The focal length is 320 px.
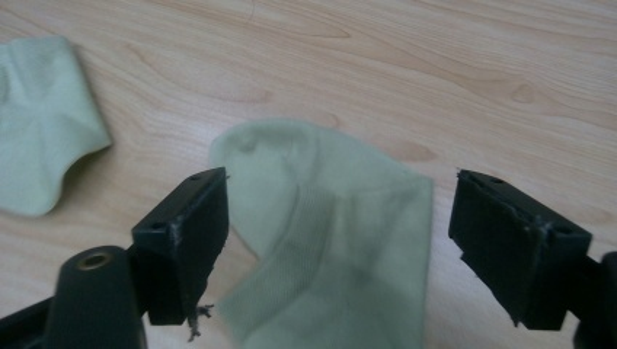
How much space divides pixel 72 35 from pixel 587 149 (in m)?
0.305

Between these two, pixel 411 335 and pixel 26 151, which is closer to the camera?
pixel 411 335

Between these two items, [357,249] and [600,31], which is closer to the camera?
[357,249]

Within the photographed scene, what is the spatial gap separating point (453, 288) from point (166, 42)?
0.208 metres

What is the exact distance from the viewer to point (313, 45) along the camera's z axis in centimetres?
19.4

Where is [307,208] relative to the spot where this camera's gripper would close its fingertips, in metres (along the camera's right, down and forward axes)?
(-0.009, 0.010, 0.038)

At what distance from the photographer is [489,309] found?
0.132 m

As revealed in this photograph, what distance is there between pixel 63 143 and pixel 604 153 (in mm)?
268

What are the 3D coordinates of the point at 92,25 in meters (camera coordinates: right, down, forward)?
(-0.138, -0.096, 0.201)

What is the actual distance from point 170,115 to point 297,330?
12.7 cm

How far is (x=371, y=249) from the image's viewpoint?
142 millimetres

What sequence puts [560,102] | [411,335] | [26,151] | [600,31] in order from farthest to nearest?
[600,31] → [560,102] → [26,151] → [411,335]

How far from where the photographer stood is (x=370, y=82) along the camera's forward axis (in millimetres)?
182

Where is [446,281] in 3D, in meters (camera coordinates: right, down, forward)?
(0.060, 0.047, 0.136)

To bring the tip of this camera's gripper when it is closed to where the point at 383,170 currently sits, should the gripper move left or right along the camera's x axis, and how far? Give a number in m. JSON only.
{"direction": "right", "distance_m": 0.029}

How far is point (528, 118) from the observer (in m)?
0.171

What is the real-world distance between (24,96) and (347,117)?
0.166 metres

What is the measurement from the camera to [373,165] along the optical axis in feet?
0.525

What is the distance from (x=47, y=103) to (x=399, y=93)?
185mm

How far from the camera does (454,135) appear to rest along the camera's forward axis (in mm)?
167

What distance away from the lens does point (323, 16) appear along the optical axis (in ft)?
0.670

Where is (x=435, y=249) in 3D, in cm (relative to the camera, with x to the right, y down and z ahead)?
(5.8, 3.4, 14.2)

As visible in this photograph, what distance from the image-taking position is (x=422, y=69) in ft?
0.610

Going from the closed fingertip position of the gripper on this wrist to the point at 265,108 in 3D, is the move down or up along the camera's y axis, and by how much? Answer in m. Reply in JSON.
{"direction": "up", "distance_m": 0.043}

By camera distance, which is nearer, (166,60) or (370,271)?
(370,271)

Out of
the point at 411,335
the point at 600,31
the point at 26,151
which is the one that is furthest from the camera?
the point at 600,31

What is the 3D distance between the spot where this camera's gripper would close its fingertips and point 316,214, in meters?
0.039
